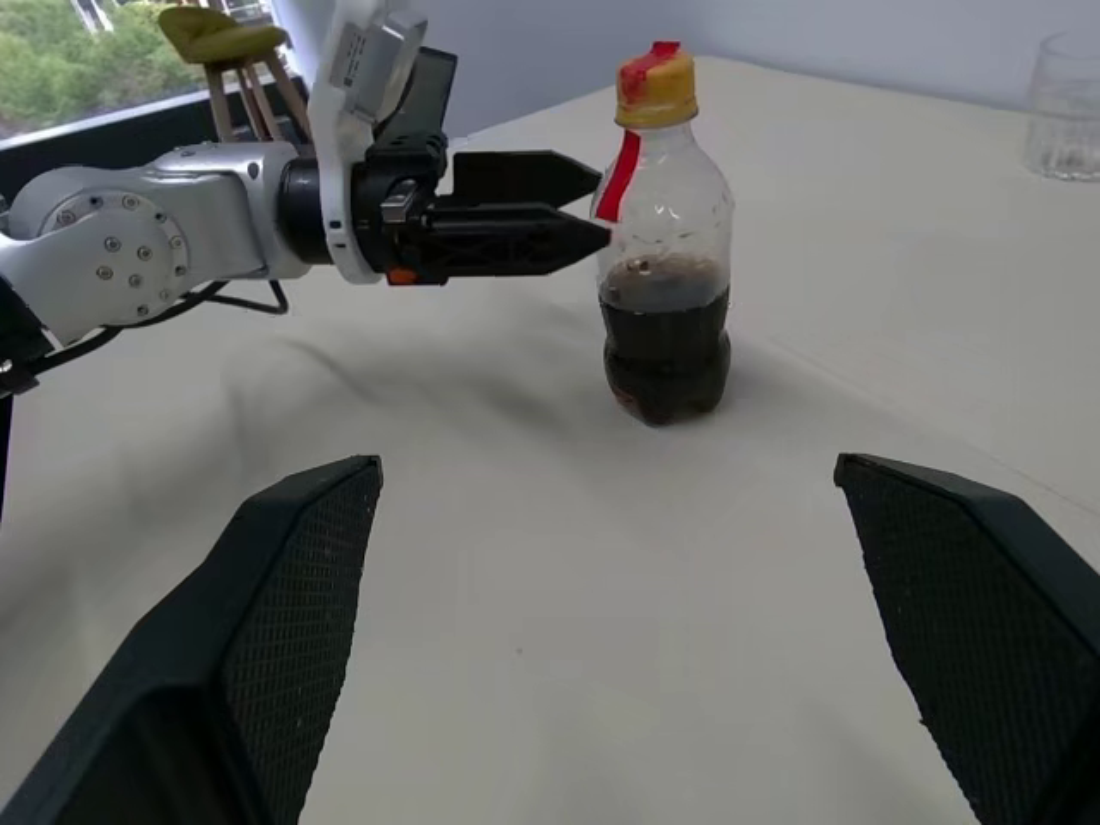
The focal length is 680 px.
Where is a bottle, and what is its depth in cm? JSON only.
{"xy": [662, 198], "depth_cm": 27.5}
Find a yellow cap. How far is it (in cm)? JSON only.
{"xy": [659, 78], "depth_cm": 25.3}
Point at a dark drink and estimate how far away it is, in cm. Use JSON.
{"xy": [666, 353], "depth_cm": 31.1}
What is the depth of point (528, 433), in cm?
34.6
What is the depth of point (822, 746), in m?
0.206
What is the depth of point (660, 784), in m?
0.207
